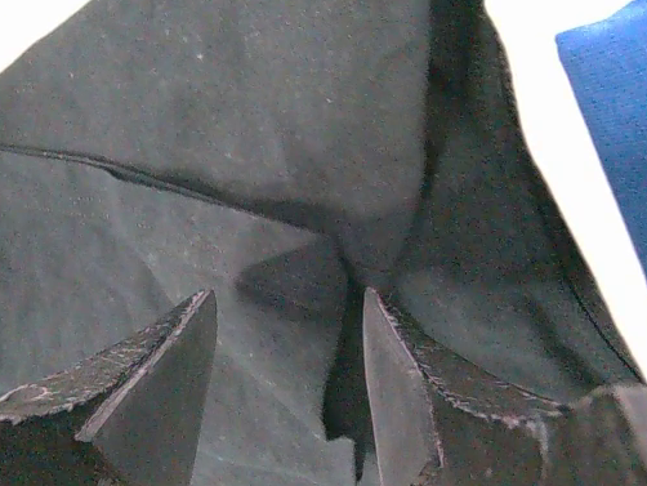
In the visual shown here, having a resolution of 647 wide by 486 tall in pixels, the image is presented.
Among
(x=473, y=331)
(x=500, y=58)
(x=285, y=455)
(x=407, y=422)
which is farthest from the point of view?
(x=285, y=455)

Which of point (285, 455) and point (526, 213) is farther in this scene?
point (285, 455)

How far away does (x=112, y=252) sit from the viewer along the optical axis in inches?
8.23

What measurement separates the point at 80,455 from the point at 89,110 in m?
0.158

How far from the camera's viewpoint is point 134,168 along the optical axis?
19.0 cm

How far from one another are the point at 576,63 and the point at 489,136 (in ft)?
0.195

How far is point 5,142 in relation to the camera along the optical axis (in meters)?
0.206

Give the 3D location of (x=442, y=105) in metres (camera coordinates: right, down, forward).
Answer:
(0.034, -0.039, 0.145)

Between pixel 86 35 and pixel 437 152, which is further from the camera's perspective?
pixel 86 35

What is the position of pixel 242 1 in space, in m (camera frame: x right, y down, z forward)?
(-0.025, -0.074, 0.154)

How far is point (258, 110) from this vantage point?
16.2cm

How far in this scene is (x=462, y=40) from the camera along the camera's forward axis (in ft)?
0.453

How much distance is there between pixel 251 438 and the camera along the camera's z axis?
19.5 centimetres

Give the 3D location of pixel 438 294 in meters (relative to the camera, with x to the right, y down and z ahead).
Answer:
(0.038, 0.017, 0.169)

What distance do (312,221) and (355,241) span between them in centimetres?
1.5

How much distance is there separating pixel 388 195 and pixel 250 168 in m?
0.049

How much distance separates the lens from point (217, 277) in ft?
0.549

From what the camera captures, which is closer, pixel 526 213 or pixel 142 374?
pixel 142 374

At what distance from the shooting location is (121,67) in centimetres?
17.6

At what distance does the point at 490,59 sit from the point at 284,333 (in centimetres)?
10.2

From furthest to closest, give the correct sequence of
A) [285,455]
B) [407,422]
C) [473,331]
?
[285,455], [473,331], [407,422]

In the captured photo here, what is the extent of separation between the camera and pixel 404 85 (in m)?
0.141

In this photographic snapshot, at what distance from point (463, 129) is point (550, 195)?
0.031 m
